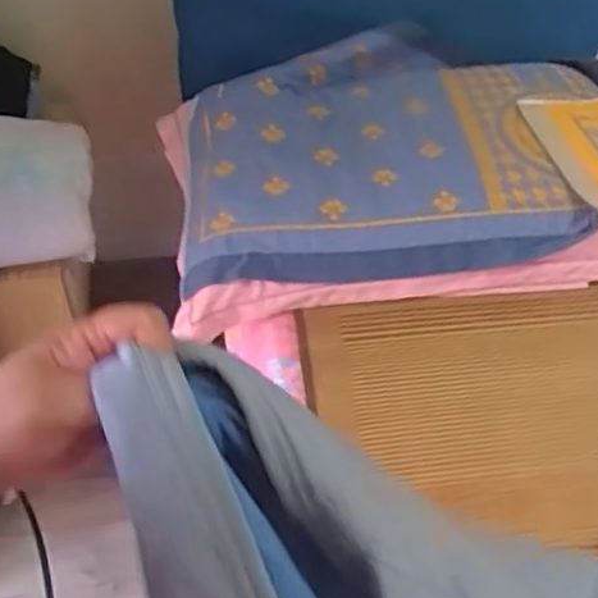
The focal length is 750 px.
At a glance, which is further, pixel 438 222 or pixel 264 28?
pixel 264 28

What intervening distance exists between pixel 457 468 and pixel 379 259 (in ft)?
0.88

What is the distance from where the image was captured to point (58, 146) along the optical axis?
1.18 metres

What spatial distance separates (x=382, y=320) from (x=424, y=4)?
631 millimetres

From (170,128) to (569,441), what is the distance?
0.70 metres

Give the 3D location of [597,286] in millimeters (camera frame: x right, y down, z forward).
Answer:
(391, -17, 985)

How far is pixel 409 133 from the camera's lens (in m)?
1.03

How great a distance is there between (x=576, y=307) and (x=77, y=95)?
1088mm

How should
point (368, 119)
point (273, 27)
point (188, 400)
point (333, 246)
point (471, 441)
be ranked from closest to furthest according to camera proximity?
point (188, 400) < point (471, 441) < point (333, 246) < point (368, 119) < point (273, 27)

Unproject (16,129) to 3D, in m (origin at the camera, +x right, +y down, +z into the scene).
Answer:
(-0.446, -0.266, 1.180)

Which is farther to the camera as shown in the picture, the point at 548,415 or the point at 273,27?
the point at 273,27

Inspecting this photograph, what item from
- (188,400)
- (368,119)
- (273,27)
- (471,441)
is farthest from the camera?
(273,27)

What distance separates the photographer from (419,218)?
37.23 inches

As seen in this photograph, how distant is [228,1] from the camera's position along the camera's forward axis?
4.271ft

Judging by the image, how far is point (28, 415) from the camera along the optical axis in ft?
1.09

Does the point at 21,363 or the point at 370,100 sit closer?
the point at 21,363

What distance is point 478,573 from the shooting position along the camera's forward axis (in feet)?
1.51

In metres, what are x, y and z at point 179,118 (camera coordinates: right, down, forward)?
(-0.180, -0.273, 1.131)

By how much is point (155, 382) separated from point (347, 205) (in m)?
0.65

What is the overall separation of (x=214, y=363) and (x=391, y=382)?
1.818ft

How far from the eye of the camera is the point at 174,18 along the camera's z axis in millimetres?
1340

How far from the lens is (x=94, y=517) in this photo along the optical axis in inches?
52.26

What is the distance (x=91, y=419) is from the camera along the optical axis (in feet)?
1.11
